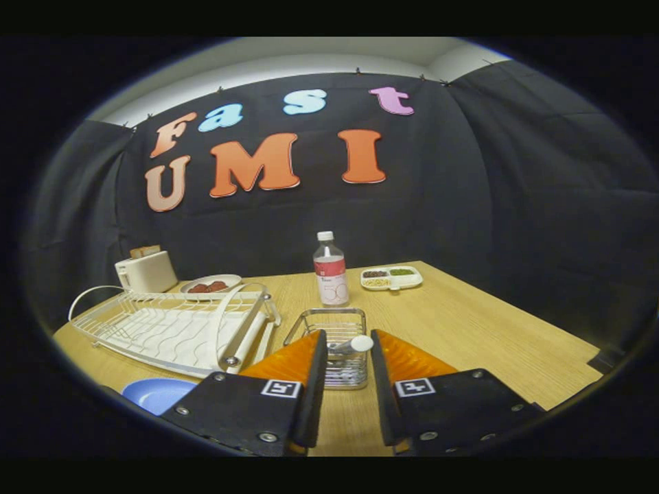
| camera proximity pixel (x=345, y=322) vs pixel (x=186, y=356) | Pixel (x=186, y=356) |
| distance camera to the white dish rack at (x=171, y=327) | 36.6cm |
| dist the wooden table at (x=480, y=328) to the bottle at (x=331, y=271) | 32.1cm |
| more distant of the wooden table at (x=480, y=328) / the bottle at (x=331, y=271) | The bottle |
